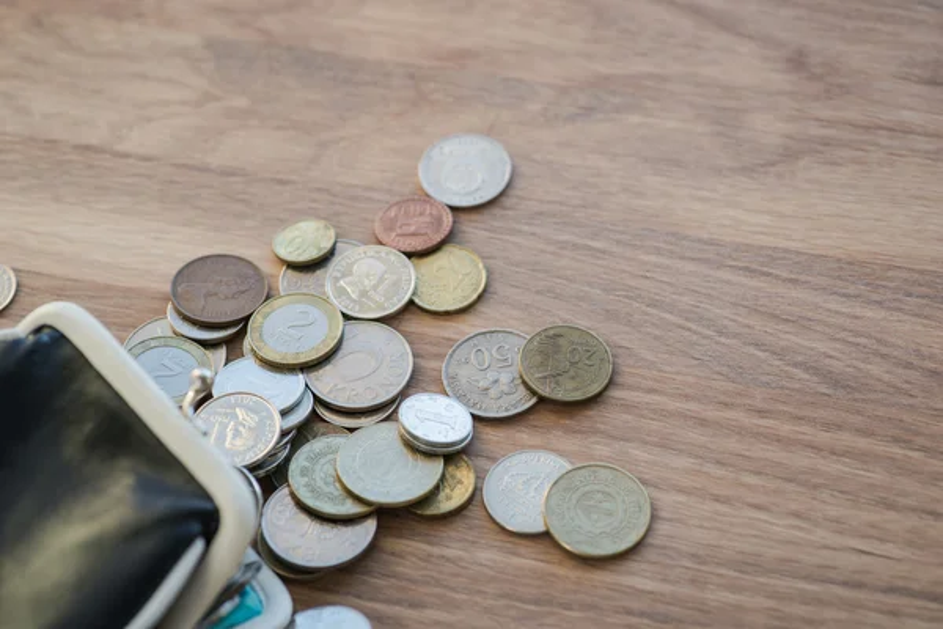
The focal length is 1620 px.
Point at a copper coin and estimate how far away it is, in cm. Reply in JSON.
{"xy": [217, 290], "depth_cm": 42.3}
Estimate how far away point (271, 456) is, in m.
0.388
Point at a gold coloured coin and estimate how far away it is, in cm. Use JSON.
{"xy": [598, 510], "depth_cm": 38.1}
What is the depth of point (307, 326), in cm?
41.5
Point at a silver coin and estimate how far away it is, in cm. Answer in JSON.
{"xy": [465, 170], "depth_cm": 45.1}
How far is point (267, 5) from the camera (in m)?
0.498
